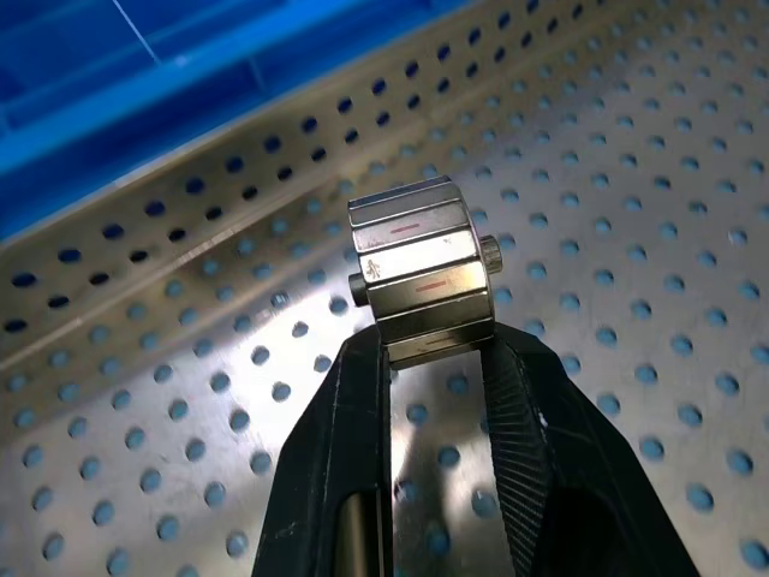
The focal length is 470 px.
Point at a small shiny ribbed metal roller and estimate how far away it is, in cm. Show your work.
Location: (425, 261)
Opposite edges: (402, 186), (449, 355)
Apparent size = √((449 - 402)² + (355 - 186)²) = 175 px
Physical size ≈ 3.7 cm
Distance = focal length · physical size / apparent size = 470 · 3.7 / 175 = 9.9 cm
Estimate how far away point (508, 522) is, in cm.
7.8
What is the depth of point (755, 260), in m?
0.15
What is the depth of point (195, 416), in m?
0.14
